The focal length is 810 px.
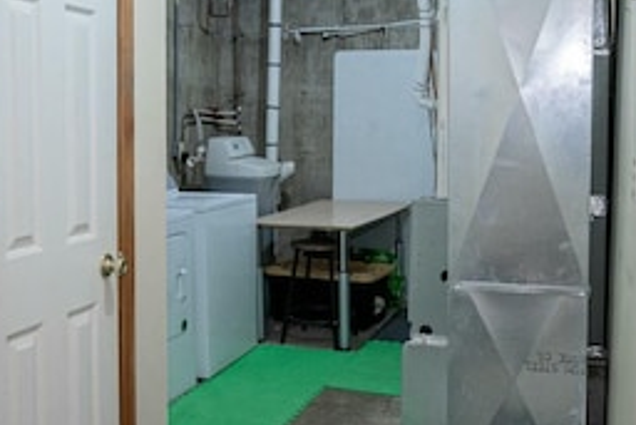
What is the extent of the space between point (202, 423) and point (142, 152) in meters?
1.64

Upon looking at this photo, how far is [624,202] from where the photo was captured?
8.38 feet

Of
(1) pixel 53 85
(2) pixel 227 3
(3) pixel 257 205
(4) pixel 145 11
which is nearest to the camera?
(1) pixel 53 85

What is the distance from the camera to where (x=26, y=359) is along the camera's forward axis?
202 centimetres

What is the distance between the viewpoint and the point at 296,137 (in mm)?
6480

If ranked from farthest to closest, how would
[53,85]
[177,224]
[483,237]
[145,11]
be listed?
[177,224] → [483,237] → [145,11] → [53,85]

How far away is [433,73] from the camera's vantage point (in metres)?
3.40

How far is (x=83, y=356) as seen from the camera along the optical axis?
2.27m

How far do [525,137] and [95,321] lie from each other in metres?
1.60

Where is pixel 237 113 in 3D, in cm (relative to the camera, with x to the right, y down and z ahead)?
(-65, -80, 647)

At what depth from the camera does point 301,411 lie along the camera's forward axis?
12.9 feet

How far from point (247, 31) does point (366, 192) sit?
5.34 feet

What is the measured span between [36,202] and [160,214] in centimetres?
71

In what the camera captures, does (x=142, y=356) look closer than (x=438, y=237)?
Yes

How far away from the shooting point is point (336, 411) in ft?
12.9

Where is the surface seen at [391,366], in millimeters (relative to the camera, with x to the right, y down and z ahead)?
(405, 861, 4672)

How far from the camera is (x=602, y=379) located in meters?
3.09

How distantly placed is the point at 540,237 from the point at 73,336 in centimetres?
165

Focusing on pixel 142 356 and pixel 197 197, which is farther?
pixel 197 197

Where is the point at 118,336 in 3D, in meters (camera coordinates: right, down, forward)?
(-0.60, 0.37, 2.42)

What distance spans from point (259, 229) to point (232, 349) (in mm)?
1027

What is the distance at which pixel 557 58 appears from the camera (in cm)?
286

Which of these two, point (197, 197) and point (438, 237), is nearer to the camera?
point (438, 237)
